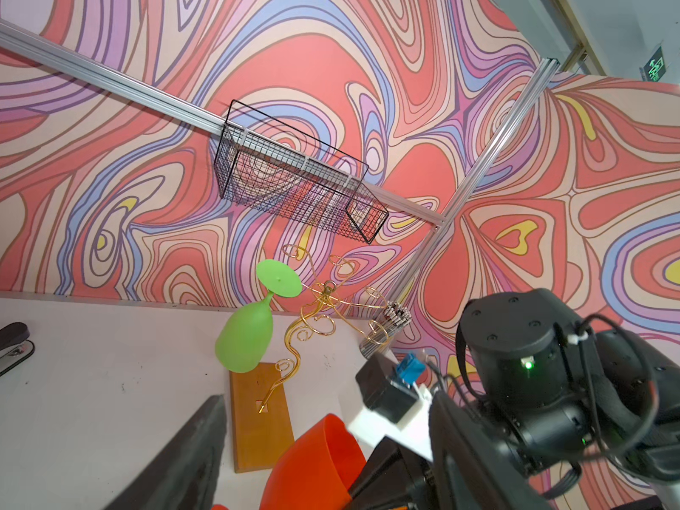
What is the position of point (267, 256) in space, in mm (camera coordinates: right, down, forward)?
(-213, 4, 817)

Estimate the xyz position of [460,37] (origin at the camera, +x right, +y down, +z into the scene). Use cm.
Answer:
(29.6, -50.7, 72.1)

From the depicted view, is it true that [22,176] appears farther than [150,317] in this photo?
No

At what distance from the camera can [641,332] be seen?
631 mm

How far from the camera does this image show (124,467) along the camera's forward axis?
432mm

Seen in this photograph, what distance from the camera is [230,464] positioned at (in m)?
0.511

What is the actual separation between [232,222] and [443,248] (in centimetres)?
71.3

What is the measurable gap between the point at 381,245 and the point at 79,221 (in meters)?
0.811

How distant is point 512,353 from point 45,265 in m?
0.825

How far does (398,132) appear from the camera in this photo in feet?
2.591

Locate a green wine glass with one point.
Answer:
(244,340)

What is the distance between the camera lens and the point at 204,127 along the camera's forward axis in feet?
1.806

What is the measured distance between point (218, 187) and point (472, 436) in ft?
2.257

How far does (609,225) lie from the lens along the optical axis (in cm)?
69.4

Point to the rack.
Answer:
[321,304]

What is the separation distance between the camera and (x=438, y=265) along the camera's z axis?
3.385ft

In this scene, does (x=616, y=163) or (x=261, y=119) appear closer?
(x=261, y=119)

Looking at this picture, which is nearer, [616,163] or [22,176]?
[22,176]

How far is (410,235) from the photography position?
1.032 meters
